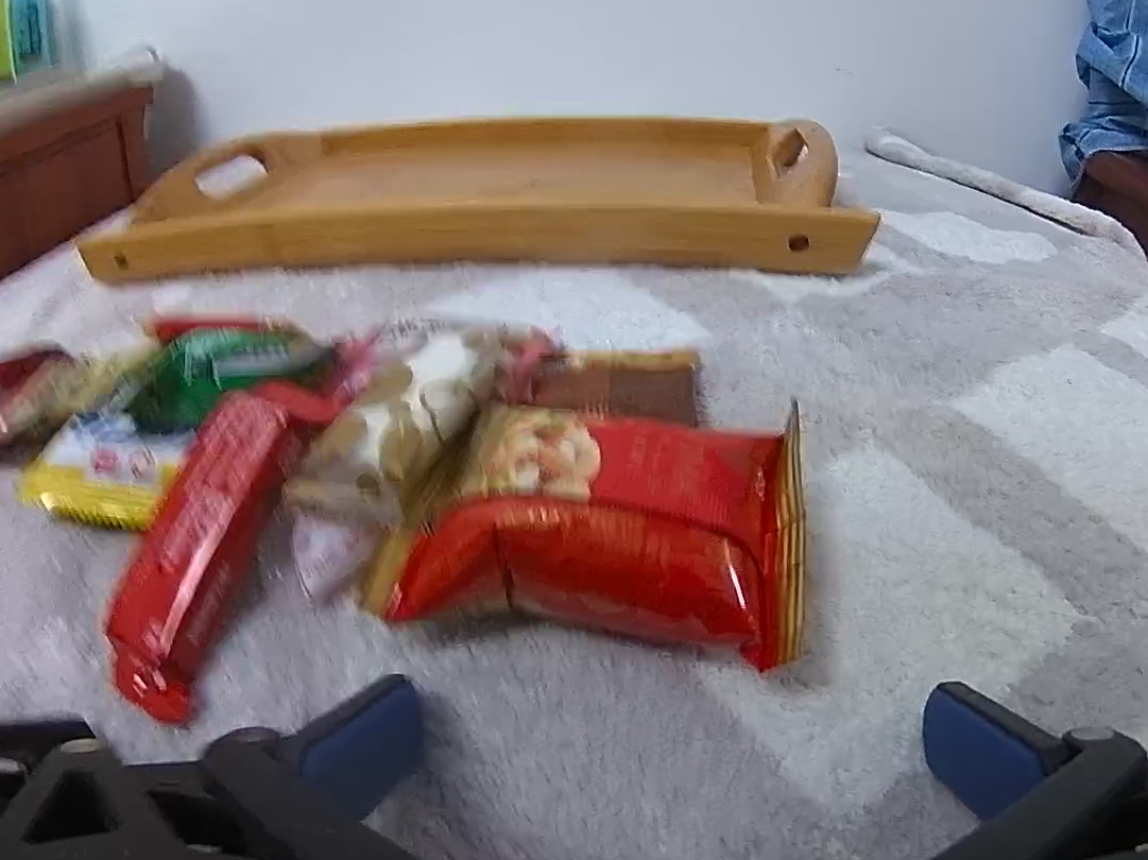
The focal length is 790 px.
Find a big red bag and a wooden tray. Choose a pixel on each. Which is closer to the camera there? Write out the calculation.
Big red bag: pixel (633, 528), depth ≈ 15.2 cm
Wooden tray: pixel (456, 206), depth ≈ 29.3 cm
Depths: 15.2 < 29.3
Closer to the camera: big red bag
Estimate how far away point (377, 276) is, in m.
0.30
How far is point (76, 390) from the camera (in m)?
0.20
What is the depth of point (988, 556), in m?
0.19
